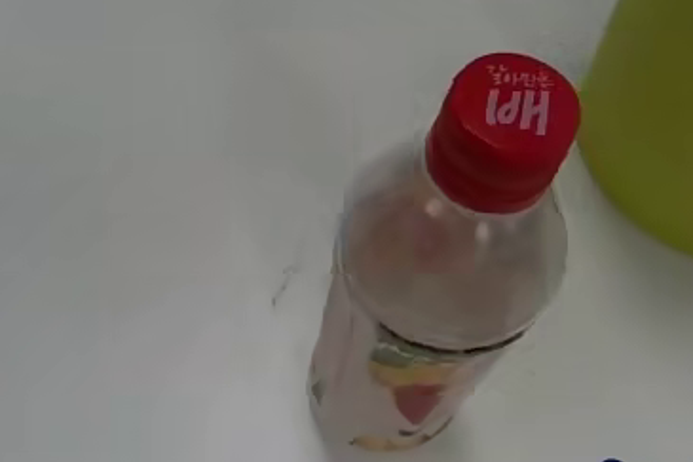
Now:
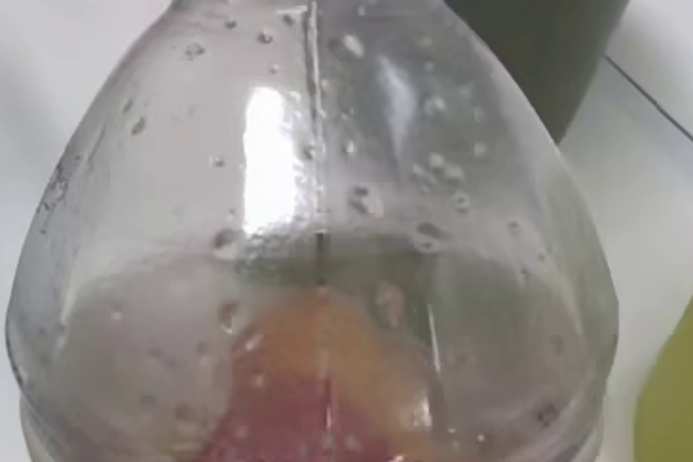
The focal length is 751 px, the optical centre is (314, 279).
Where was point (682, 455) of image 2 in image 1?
[627, 32]
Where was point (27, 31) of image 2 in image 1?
out of view
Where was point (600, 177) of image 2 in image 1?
out of view
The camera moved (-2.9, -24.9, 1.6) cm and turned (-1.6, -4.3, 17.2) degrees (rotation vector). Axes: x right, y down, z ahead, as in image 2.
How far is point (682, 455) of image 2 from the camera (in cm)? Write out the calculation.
Match in image 1: (627, 32)
Lens distortion: small
Corrected for the turn = (627, 32) rotated by (1.6, 4.3, -17.2) degrees = (603, -93)
Shift in y = -93 - 455 = -548 px
Pixels from centre = -93 - 279 = -372 px
Depth = (focal length * move down - pixels from centre * move ahead) / shift = (751 * (-24.9) - (-372) * 1.6) / (-548) = (-18699.9 - (-595.2)) / (-548) = -18104.7 / (-548) = 33.0 cm
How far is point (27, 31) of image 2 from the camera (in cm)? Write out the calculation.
Match in image 1: out of view, so can't triangulate
Estimated depth ≈ 57.9 cm
